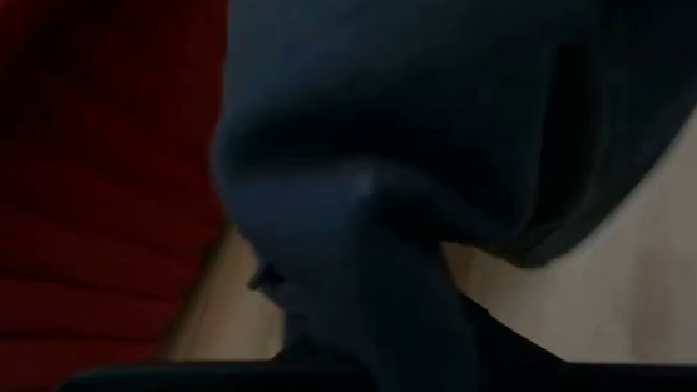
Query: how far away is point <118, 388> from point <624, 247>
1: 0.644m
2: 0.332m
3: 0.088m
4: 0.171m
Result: 2
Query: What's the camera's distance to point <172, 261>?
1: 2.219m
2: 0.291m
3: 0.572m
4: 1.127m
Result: 2
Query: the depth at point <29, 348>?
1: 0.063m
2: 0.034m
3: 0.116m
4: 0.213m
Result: 4
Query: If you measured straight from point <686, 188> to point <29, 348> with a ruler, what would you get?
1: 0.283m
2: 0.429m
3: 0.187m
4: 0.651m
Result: 2
